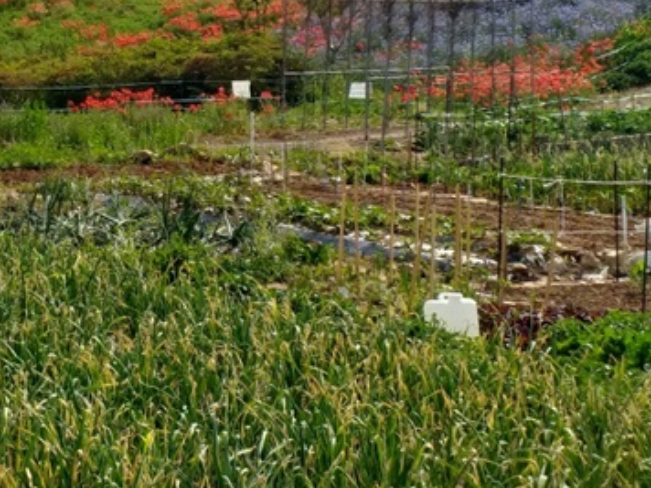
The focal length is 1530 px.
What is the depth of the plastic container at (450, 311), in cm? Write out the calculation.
Edges: (422, 314), (478, 314)
Physical size ≈ 25.9 cm
Size in pixels = 478 − 422 = 56 px
Distance = focal length × physical size ÷ size in pixels = 1530 × 25.9 ÷ 56 = 707.6 cm
